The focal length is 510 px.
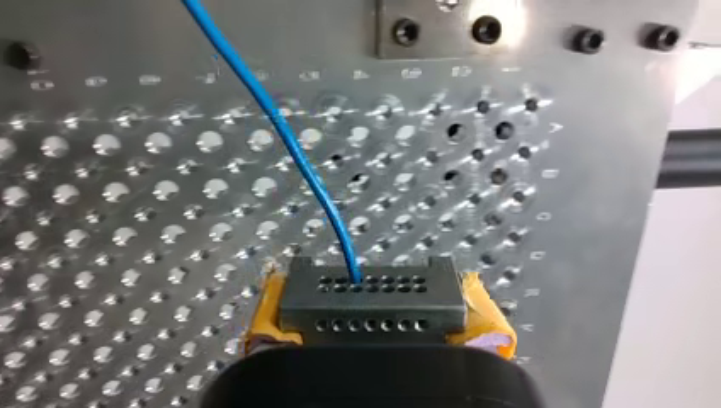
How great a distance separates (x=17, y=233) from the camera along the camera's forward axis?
0.21m

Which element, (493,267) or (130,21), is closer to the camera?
(130,21)

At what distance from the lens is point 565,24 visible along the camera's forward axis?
7.83 inches

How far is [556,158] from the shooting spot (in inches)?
8.70

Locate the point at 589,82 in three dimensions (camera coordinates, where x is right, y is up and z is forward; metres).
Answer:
(0.092, 0.055, 0.209)

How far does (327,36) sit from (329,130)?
0.117 feet

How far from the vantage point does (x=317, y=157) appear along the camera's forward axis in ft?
0.70

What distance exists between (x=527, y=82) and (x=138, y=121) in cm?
15.5

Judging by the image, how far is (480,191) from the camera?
22.4 cm

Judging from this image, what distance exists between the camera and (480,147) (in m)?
0.22

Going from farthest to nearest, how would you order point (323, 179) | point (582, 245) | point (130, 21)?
1. point (582, 245)
2. point (323, 179)
3. point (130, 21)

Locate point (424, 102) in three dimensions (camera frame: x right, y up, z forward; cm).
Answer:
(2.5, 4.7, 20.7)

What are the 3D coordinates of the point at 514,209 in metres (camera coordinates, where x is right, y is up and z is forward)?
(0.068, 0.004, 0.229)

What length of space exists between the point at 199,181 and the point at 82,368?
113 mm

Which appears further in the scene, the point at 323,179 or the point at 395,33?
the point at 323,179

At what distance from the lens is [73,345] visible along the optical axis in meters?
0.24

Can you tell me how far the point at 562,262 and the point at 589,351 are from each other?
0.06 metres

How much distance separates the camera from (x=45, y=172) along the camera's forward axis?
0.675 ft

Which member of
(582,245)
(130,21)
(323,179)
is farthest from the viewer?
(582,245)

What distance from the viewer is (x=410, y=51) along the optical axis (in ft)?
0.64

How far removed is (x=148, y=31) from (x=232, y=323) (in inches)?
5.13

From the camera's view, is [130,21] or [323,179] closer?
[130,21]

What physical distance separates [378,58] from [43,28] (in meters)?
0.12
